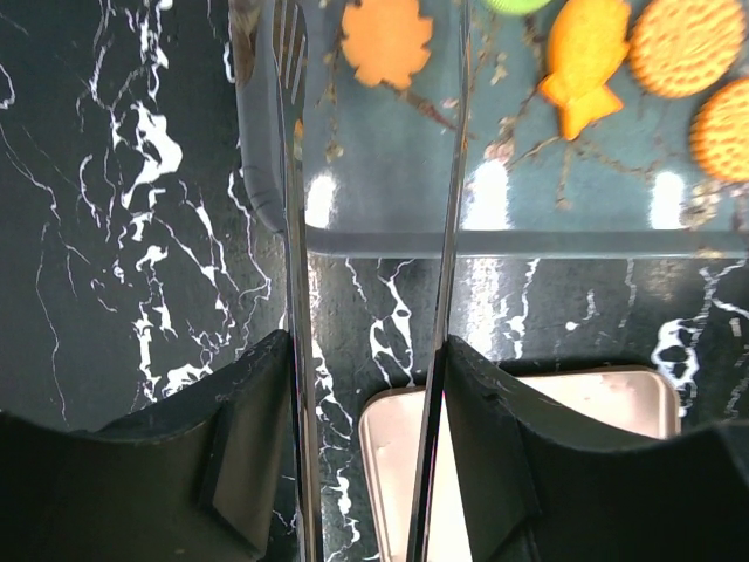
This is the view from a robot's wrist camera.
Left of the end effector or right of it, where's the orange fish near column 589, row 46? right
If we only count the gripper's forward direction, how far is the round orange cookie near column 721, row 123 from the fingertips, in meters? 0.116
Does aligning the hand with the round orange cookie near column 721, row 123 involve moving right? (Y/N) Y
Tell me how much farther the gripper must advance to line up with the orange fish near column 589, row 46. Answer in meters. 0.133
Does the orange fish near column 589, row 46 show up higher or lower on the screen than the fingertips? higher
